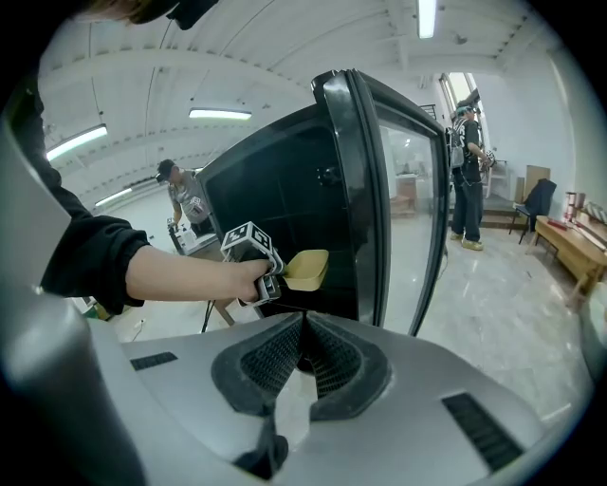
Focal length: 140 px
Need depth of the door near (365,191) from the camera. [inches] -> 5 inches
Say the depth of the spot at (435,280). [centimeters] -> 39 centimeters
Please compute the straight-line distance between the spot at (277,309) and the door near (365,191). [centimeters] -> 46 centimeters
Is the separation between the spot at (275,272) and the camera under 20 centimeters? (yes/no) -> no
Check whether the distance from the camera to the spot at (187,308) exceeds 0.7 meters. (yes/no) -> yes
